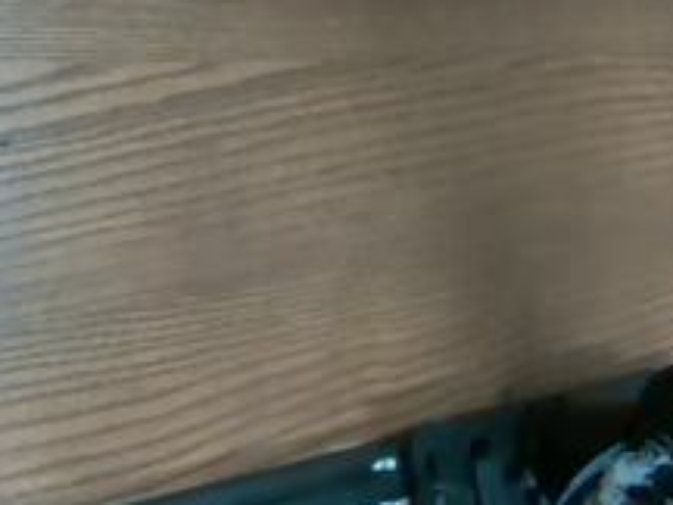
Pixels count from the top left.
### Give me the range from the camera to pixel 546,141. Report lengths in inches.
26 in.

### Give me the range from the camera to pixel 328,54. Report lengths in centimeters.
57 cm.

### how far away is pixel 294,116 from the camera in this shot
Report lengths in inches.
22 in.

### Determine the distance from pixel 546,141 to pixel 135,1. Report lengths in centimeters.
29 cm.

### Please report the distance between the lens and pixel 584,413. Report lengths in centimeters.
53 cm.

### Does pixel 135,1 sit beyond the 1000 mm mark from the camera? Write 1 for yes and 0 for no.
0

